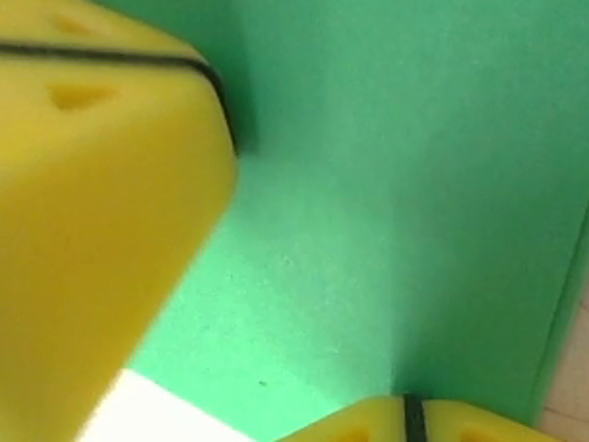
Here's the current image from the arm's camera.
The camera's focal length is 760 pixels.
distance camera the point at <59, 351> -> 6.8cm
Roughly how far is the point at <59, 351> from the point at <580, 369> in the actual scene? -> 4.9cm
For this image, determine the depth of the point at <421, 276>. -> 7.9cm
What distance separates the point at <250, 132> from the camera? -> 8.3cm
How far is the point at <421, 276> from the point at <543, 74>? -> 2.7cm
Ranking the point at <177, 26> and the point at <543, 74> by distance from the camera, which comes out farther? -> the point at <177, 26>
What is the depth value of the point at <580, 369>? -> 7.5cm
